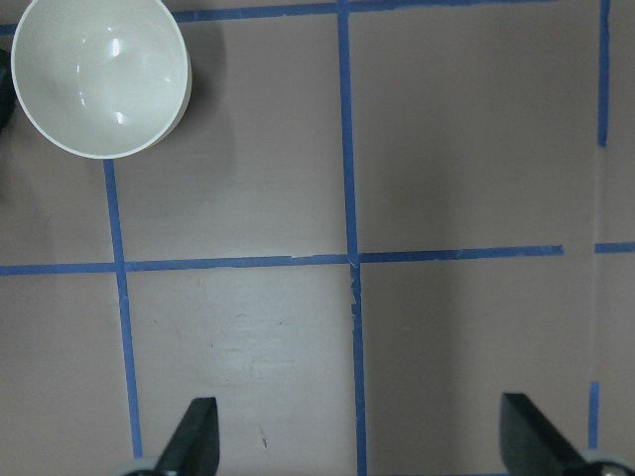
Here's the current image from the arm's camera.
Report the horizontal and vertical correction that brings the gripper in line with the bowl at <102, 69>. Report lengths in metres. left 0.228, up 0.190
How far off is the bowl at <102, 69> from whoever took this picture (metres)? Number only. 0.450
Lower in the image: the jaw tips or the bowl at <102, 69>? the jaw tips
